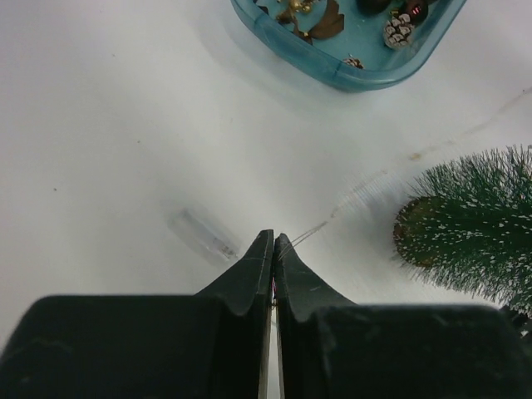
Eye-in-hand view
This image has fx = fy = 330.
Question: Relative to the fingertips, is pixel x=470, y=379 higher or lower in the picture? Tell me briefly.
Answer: In the picture, pixel x=470, y=379 appears lower than the fingertips.

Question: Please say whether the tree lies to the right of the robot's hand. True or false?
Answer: true

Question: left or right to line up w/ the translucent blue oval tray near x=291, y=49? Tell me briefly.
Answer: From what I can see, right.

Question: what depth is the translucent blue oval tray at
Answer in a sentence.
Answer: I'd estimate 13.8 inches.

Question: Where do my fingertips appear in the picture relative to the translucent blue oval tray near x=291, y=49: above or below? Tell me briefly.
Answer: In the picture, the fingertips are below the translucent blue oval tray near x=291, y=49.

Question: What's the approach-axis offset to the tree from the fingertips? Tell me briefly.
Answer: Around 2.9 inches to go.

